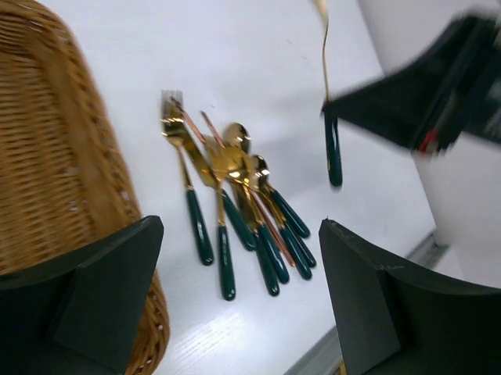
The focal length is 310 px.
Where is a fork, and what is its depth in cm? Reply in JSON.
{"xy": [173, 123], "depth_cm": 34.0}
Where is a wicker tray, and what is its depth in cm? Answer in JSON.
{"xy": [66, 191], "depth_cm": 25.6}
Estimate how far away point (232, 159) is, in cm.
36.9
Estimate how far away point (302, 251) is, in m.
0.413
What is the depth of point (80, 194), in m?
0.261
